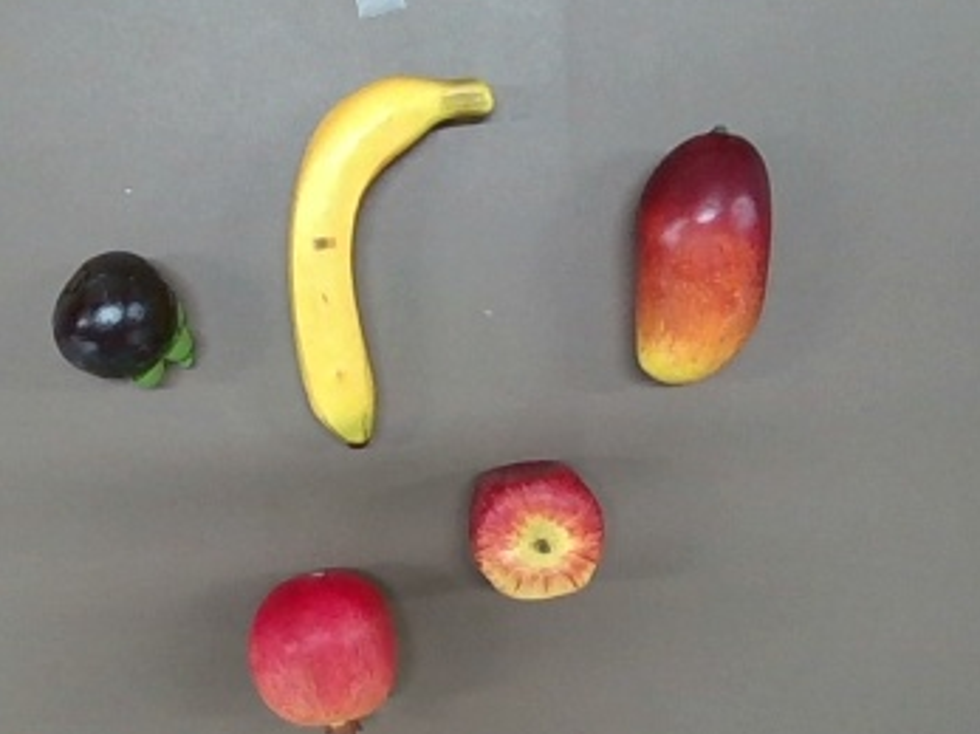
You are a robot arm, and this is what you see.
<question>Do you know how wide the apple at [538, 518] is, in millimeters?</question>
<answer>64mm</answer>
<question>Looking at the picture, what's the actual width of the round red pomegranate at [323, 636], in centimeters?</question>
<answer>7.4cm</answer>
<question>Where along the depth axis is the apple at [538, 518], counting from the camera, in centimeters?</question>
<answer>52.7cm</answer>
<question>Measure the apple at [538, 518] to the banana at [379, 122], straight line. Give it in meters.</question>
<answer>0.203m</answer>
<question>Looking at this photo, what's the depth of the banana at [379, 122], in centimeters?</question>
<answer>52.0cm</answer>
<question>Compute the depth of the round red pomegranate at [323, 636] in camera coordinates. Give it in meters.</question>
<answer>0.540m</answer>
